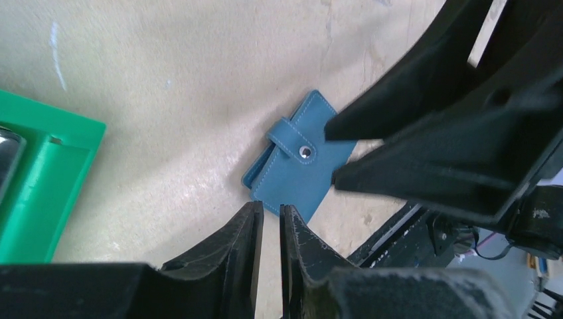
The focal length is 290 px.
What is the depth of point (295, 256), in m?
0.08
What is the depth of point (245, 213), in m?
0.12
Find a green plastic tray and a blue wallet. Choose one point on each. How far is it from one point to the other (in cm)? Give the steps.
Green plastic tray: at (61, 134), depth ~ 12.4 cm
Blue wallet: at (286, 179), depth ~ 23.2 cm
Gap in the image plane ~ 10.3 cm
Depth gap = 23.2 - 12.4 = 10.8 cm
Total distance = sqrt(gap in the image plane**2 + depth gap**2) = sqrt(10.3**2 + 10.8**2) = 14.9 cm
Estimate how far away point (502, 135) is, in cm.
12.5
